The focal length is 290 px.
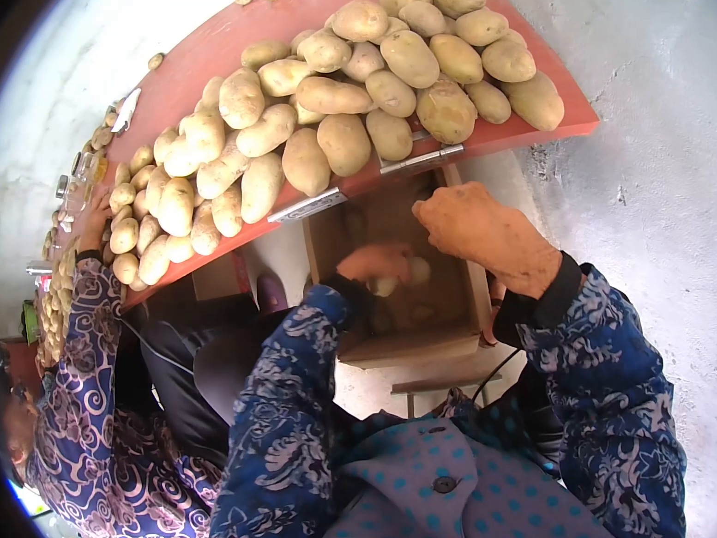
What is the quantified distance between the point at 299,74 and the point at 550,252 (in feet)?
1.047

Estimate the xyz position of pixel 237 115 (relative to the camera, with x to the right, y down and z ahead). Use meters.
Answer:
(-0.134, -0.162, 0.253)

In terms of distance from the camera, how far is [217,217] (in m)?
0.339

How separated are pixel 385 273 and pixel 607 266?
400 mm

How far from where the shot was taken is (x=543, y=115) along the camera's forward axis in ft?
0.743

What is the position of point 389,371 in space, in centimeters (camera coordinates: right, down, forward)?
(7.7, 27.2, 71.7)

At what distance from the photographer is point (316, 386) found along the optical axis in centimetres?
31.6

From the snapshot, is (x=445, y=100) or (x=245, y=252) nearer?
(x=445, y=100)

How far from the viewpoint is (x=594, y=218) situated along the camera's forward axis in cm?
36.1

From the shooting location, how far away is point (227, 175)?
31.3 cm

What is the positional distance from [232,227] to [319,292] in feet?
0.480

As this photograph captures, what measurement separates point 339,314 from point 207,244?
0.208 m

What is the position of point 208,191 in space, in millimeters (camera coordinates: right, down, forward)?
(-190, -97, 312)

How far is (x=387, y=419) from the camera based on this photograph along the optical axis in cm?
38.3

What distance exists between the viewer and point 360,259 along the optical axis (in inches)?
14.43

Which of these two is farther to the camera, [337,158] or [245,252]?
[245,252]

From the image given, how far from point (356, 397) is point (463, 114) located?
71.6cm

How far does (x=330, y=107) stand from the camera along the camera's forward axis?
26.9 centimetres

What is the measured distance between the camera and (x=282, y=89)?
0.277 m

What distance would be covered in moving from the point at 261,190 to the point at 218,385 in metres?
0.254
